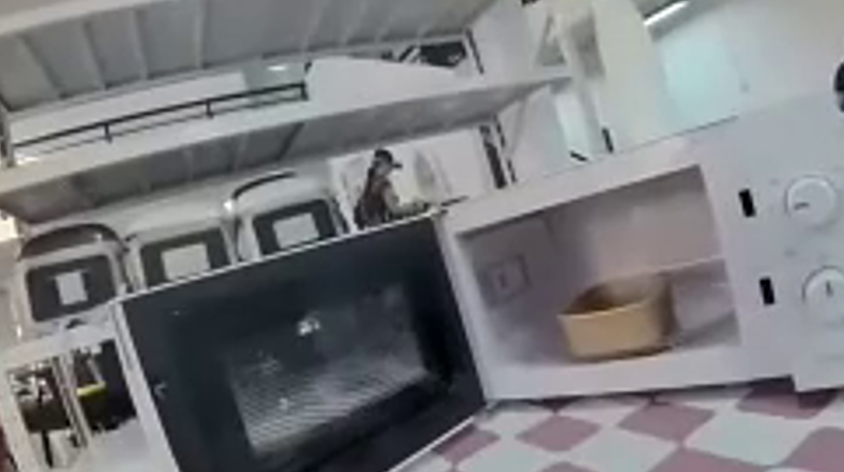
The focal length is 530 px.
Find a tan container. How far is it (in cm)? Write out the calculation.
Location: (621, 319)
Opposite edges: (562, 326), (673, 312)
Size in the image = √((673 - 562)² + (326 - 312)²) = 112 px
True size ≈ 11.7 cm
Depth = focal length · true size / size in the image = 530 · 11.7 / 112 = 55.4 cm
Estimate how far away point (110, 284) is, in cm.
126.7
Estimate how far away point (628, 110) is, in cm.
62.7
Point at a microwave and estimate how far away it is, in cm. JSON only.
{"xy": [302, 375], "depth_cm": 47.4}
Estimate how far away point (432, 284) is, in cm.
58.8
